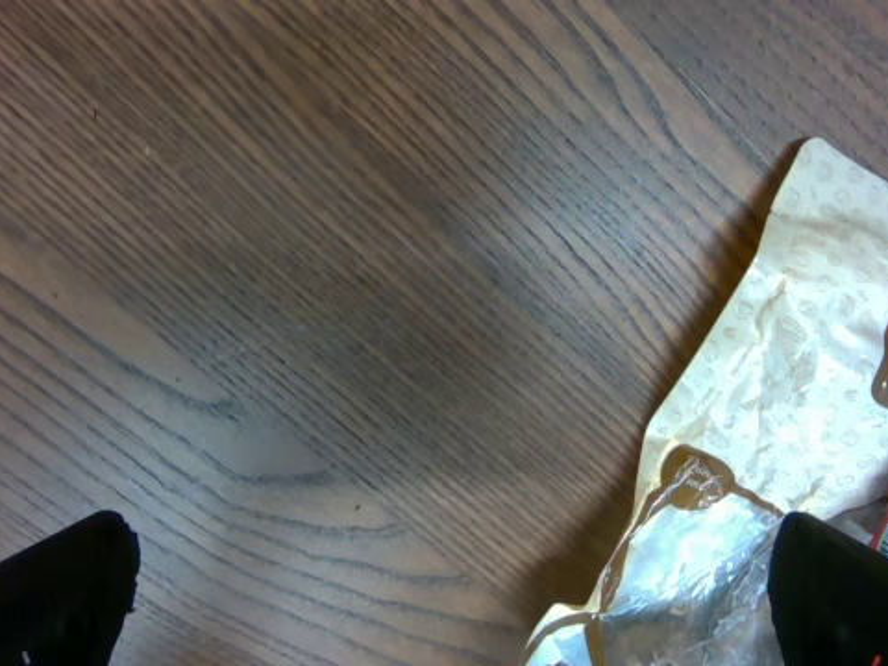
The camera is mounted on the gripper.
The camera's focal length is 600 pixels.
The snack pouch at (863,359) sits 0.142 m from the gripper's fingertips.
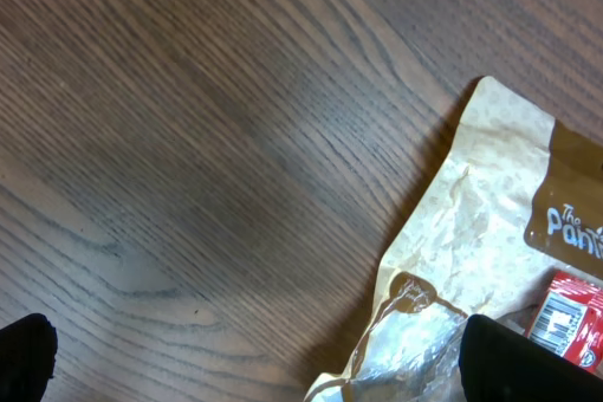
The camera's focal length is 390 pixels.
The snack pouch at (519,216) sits 0.143 m from the gripper's fingertips.
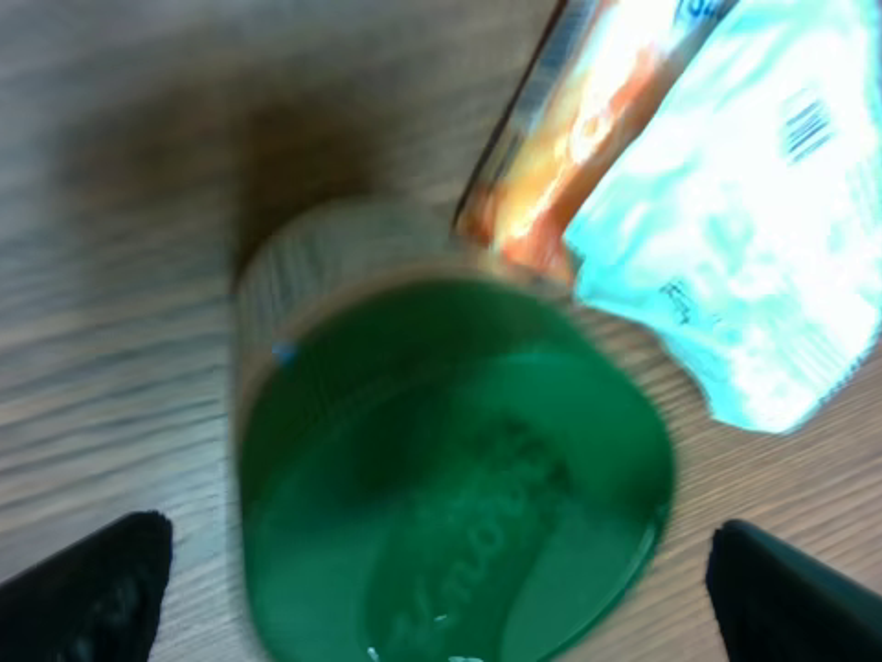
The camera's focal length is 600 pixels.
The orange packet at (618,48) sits 0.099 m from the gripper's fingertips.
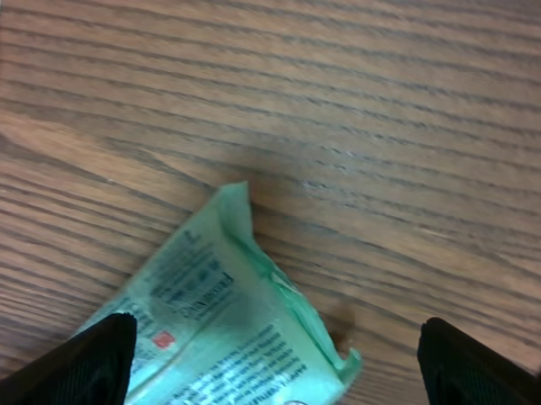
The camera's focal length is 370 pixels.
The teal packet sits 0.037 m from the gripper's fingertips.
